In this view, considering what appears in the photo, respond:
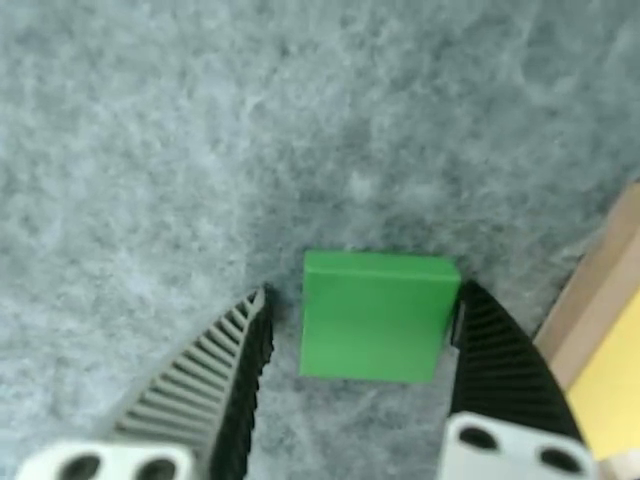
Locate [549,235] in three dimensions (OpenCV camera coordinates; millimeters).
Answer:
(54, -1, 107)

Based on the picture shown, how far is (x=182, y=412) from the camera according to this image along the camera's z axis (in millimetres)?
81

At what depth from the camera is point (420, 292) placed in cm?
10.3

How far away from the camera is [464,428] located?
74 mm

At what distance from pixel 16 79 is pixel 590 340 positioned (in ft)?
0.455

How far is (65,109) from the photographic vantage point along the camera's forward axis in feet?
0.291

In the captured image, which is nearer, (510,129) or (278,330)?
(510,129)

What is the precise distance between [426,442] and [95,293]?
0.109 metres

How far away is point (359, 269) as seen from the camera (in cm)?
10.2

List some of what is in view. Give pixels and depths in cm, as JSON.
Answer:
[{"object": "tray", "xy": [600, 290], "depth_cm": 10.4}]

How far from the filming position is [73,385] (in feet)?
0.421

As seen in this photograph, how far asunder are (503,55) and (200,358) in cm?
8.4

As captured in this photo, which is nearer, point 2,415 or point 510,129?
point 510,129

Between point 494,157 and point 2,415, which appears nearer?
point 494,157

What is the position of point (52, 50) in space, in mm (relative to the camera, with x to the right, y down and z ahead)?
(-49, -35, 83)

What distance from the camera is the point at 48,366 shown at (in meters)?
0.124

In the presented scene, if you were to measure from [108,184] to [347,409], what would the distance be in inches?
3.61

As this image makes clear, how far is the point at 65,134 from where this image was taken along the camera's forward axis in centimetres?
9.1
